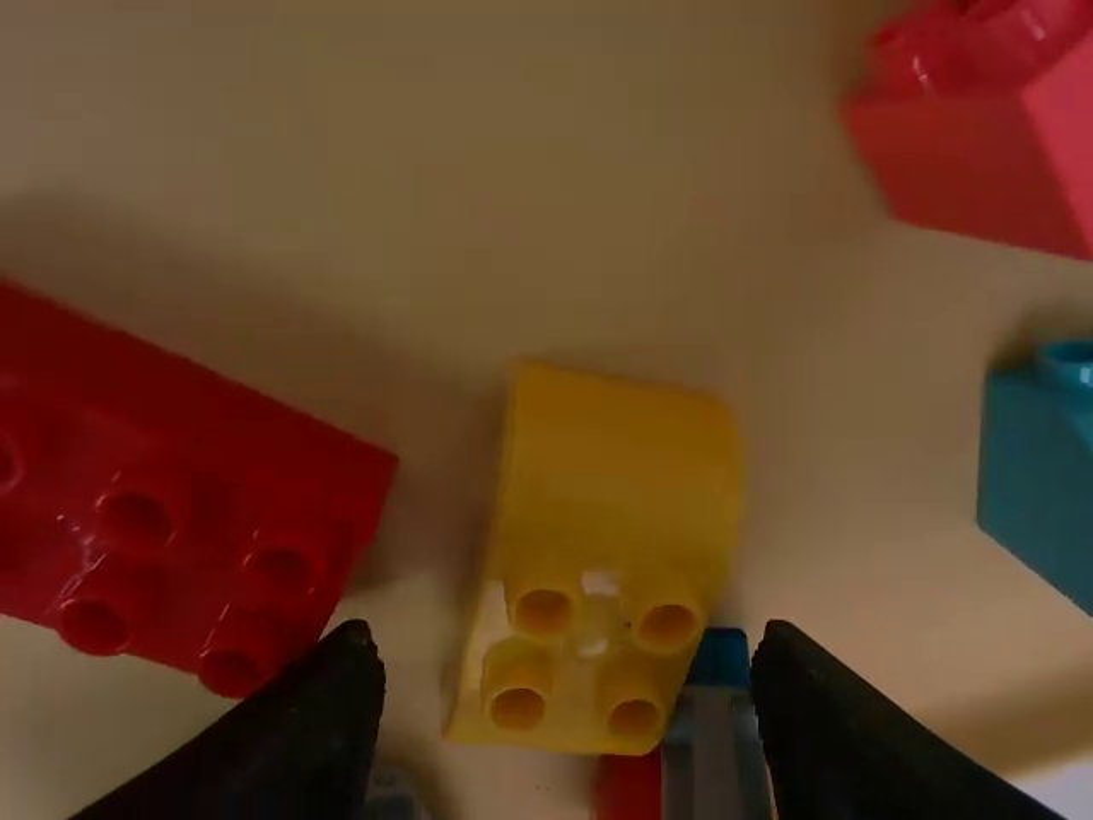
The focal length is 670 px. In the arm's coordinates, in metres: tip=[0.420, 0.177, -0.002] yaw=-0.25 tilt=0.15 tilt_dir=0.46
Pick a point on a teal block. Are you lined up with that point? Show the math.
Teal block: at (1042, 470)
Where the gripper would land: (564, 658)
Gap right in the picture ≈ 0.070 m
Gap up in the picture ≈ 0.023 m
Picture right, in the arm's axes = (cos(yaw), sin(yaw)) = (cos(-0.25), sin(-0.25)) = (0.969, -0.247)
Picture up, in the arm's axes = (-sin(yaw), cos(yaw)) = (0.247, 0.969)
Move = gap right × picture right + gap up × picture up = 0.070 × (0.969, -0.247) + 0.023 × (0.247, 0.969) = (0.074, 0.005) m
New position = tip + move = (0.420, 0.177) + (0.074, 0.005) = (0.494, 0.182) m
Distance to move = √(0.074² + 0.005²) = 0.074 m
Lined up (within 0.02 m)? 0.074 ≥ 0.02, so no
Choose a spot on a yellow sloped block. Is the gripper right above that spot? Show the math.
Yellow sloped block: at (624, 487)
Where the gripper would land: (564, 658)
Gap right in the picture ≈ 0.007 m
Gap up in the picture ≈ 0.028 m
Picture right, in the arm's axes = (cos(yaw), sin(yaw)) = (cos(-0.25), sin(-0.25)) = (0.969, -0.247)
Picture up, in the arm's axes = (-sin(yaw), cos(yaw)) = (0.247, 0.969)
Move = gap right × picture right + gap up × picture up = 0.007 × (0.969, -0.247) + 0.028 × (0.247, 0.969) = (0.014, 0.025) m
New position = tip + move = (0.420, 0.177) + (0.014, 0.025) = (0.434, 0.202) m
Distance to move = √(0.014² + 0.025²) = 0.029 m
Lined up (within 0.02 m)? 0.029 ≥ 0.02, so no
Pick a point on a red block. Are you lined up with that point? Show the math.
Red block: at (169, 511)
Where the gripper would land: (564, 658)
Gap right in the picture ≈ -0.046 m
Gap up in the picture ≈ 0.030 m
Picture right, in the arm's axes = (cos(yaw), sin(yaw)) = (cos(-0.25), sin(-0.25)) = (0.969, -0.247)
Picture up, in the arm's axes = (-sin(yaw), cos(yaw)) = (0.247, 0.969)
Move = gap right × picture right + gap up × picture up = -0.046 × (0.969, -0.247) + 0.030 × (0.247, 0.969) = (-0.037, 0.040) m
New position = tip + move = (0.420, 0.177) + (-0.037, 0.040) = (0.383, 0.217) m
Distance to move = √((-0.037)² + 0.040²) = 0.054 m
Lined up (within 0.02 m)? 0.054 ≥ 0.02, so no
